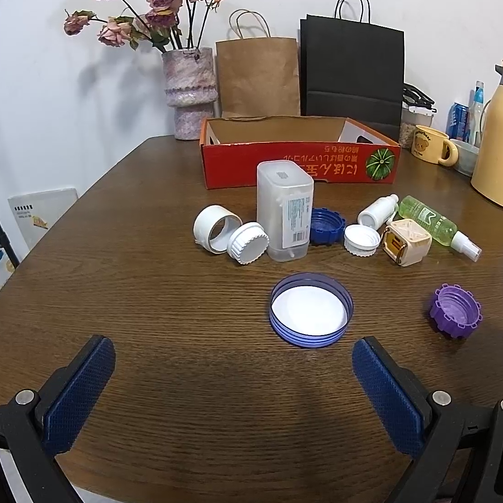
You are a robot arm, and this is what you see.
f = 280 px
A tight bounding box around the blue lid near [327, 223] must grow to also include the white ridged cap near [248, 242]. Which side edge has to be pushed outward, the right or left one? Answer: left
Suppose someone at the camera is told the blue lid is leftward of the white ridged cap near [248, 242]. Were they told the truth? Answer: no
